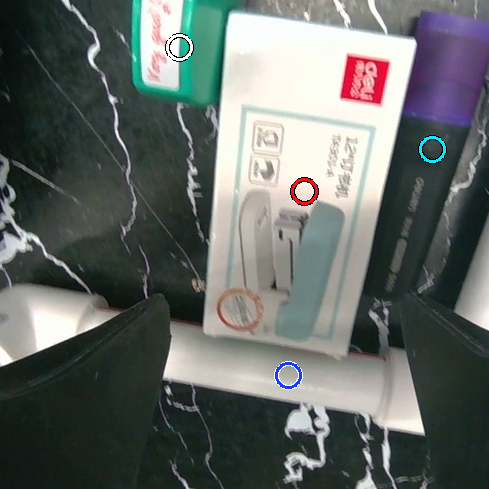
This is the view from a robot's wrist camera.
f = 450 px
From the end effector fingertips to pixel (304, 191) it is 37 mm.
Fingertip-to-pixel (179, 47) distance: 80 mm.
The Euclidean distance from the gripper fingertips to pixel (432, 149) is 75 mm.
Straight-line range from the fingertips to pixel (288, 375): 51 mm.
